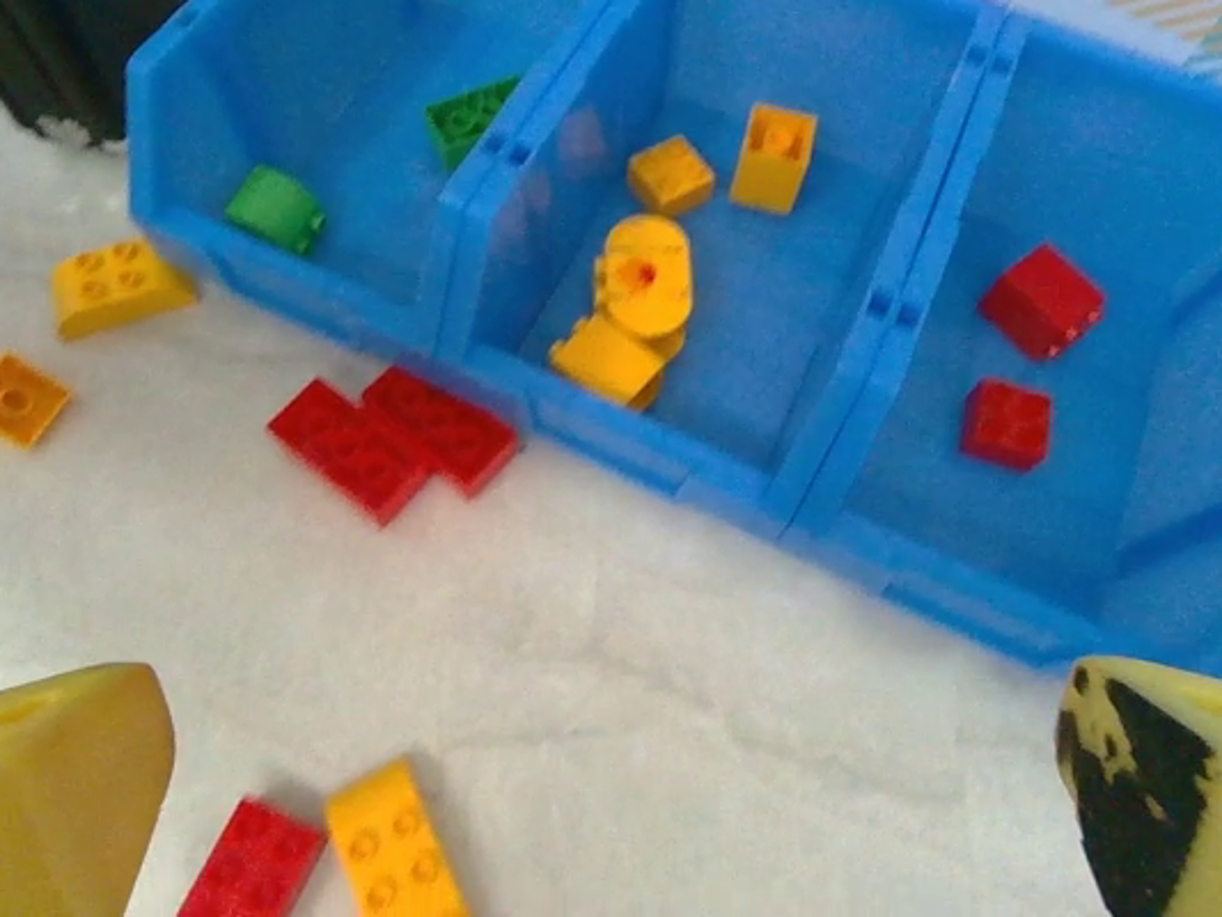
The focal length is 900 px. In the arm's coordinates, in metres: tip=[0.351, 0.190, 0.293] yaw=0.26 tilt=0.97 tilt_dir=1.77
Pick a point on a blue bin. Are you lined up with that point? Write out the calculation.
Blue bin: at (840, 516)
Spot straight below the gripper: (549, 830)
Gap right in the picture ≈ 0.103 m
Gap up in the picture ≈ 0.100 m
Picture right, in the arm's axes = (cos(yaw), sin(yaw)) = (cos(0.26), sin(0.26)) = (0.966, 0.257)
Picture up, in the arm's axes = (-sin(yaw), cos(yaw)) = (-0.257, 0.966)
Move = gap right × picture right + gap up × picture up = 0.103 × (0.966, 0.257) + 0.100 × (-0.257, 0.966) = (0.074, 0.123) m
Target = tip + move = (0.351, 0.190) + (0.074, 0.123) = (0.425, 0.313) m
Length of the move = √(0.074² + 0.123²) = 0.144 m
Lined up (within 0.02 m)? 0.144 ≥ 0.02, so no
